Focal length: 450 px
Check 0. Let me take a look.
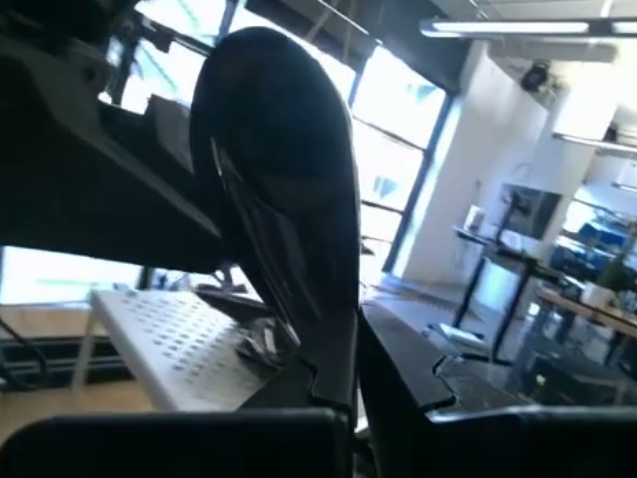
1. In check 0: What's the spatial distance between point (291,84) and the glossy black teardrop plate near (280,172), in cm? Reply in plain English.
Around 2 centimeters.
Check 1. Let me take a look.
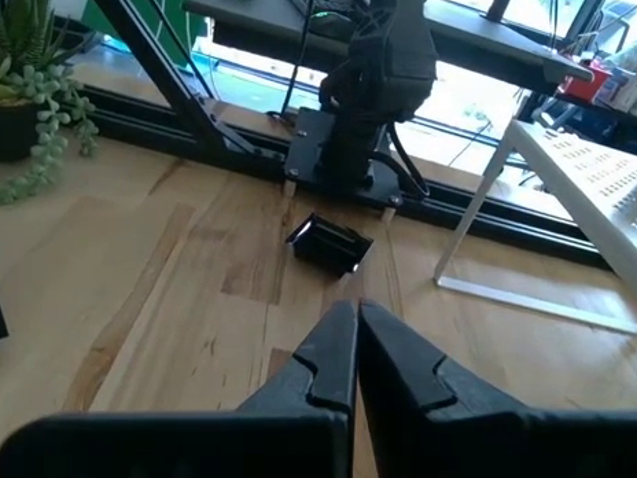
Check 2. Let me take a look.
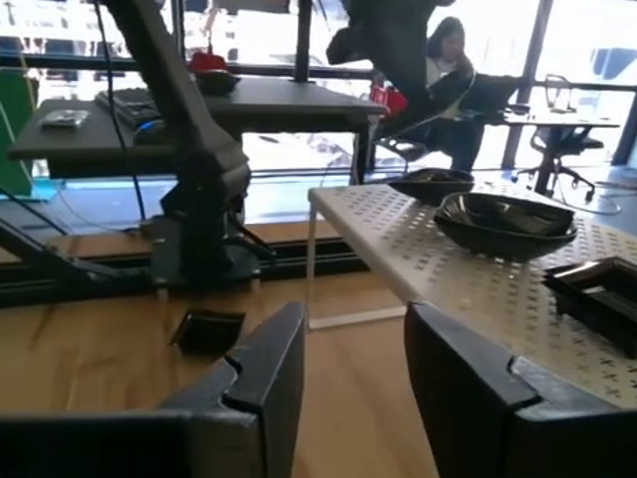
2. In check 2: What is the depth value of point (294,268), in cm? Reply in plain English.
I'd say 57 centimeters.
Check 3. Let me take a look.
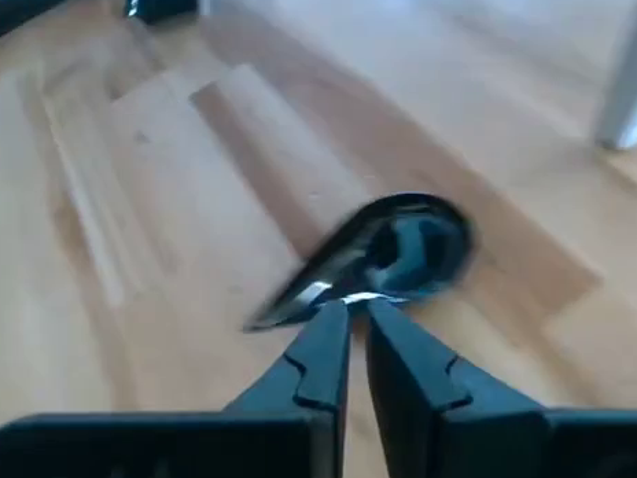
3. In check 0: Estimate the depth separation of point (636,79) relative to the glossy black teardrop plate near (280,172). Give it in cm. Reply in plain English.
It's 417 centimeters farther away.
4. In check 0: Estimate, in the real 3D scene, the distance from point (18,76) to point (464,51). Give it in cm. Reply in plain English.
About 524 centimeters, straight-line.
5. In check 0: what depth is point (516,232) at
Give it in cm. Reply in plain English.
Maybe 327 centimeters.
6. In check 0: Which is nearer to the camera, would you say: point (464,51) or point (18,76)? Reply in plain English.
Point (18,76) is closer.
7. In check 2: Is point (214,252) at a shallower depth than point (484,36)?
Yes.
